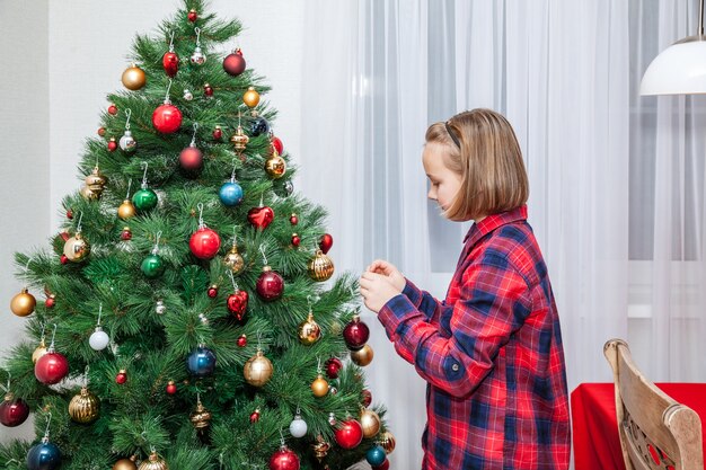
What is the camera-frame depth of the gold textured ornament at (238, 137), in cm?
143.5
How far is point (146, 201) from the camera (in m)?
1.344
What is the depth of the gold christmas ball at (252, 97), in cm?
149.3
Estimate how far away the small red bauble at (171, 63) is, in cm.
138.5
